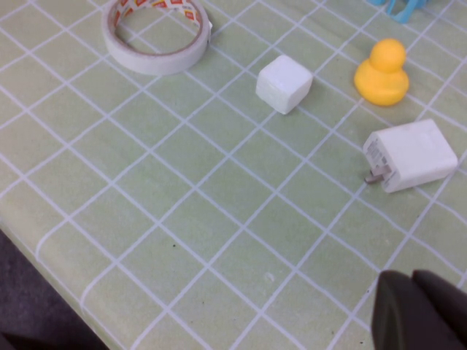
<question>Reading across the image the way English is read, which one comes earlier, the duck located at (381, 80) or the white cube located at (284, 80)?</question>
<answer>the white cube</answer>
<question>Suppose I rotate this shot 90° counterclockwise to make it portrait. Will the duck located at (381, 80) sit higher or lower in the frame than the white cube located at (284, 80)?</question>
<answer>higher</answer>
